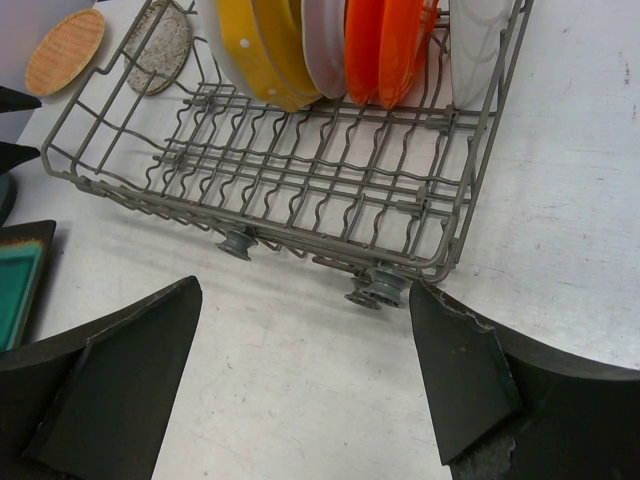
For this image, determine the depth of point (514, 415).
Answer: ~2.8 in.
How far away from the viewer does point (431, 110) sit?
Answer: ~14.2 in.
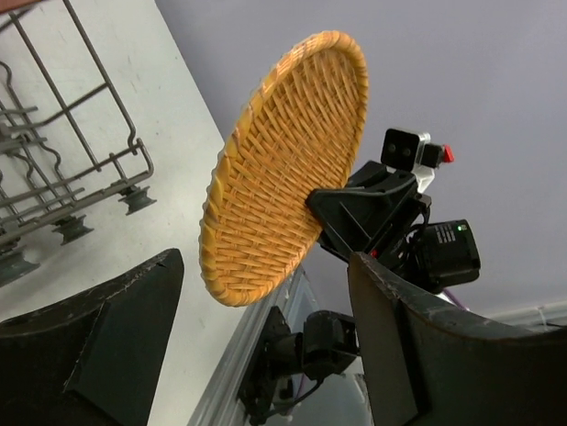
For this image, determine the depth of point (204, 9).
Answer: ~25.8 in.
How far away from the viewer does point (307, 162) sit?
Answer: ~9.9 in.
